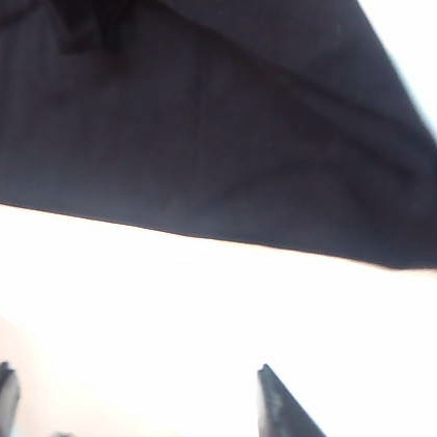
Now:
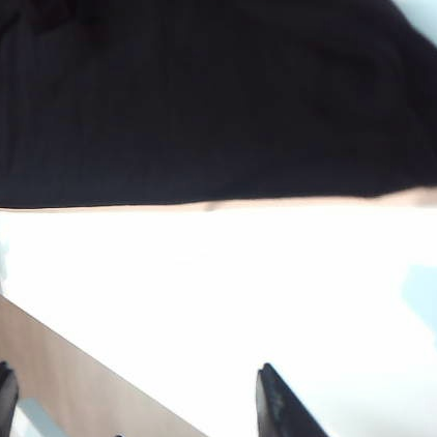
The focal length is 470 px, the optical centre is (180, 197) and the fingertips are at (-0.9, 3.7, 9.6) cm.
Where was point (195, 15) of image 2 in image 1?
[233, 76]
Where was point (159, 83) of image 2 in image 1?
[186, 124]
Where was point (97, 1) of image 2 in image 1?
[124, 30]
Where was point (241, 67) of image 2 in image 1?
[276, 135]
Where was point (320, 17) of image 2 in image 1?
[359, 118]
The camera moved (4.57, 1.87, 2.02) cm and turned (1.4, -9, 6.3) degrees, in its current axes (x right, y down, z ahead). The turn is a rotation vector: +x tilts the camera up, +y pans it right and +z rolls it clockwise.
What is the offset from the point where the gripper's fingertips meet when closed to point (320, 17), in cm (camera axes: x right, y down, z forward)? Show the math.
In image 1: (359, 118)
Lens distortion: small
Without the rotation = (359, 118) rotated by (-1.4, 9, -6.3) degrees = (438, 100)
Disparity in x = 438 - 320 = 118 px
Pixels from centre = 438 - 180 = 258 px
Depth = (focal length * move right - pixels from centre * move ahead) / disparity = (470 * 4.57 - 258 * 2.02) / 118 = (2147.9 - 521.16) / 118 = 1626.74 / 118 = 13.8 cm
Right of the camera = (x - centre x) * depth / focal length = (320 - 180) * 13.8 / 470 = 4.1 cm
Down from the camera = (y - centre y) * depth / focal length = (17 - 197) * 13.8 / 470 = -5.3 cm
From the fingertips = (right, down, depth) - fingertips = (4.1, -5.3, 13.8) - (-0.9, 3.7, 9.6) = (5.0, -9.0, 4.2) cm
Would closing now pinch that exact spot? no
